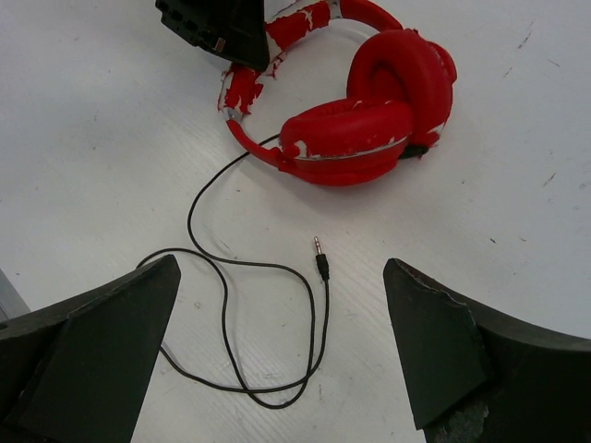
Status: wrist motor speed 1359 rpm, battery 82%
Camera-to-headphones at (369, 111) range? 22.9 cm
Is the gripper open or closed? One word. Open
For this image, is the camera closer to the surface at (94, 311) or not, when compared with the surface at (164, 167)? yes
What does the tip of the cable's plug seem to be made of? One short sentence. It seems to be made of metal.
What depth does the camera see the surface at (78, 94) at? 37.0 cm
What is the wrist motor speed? 1359 rpm
Estimate depth: the surface at (295, 322). 27.6 cm
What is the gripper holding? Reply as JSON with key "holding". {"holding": null}
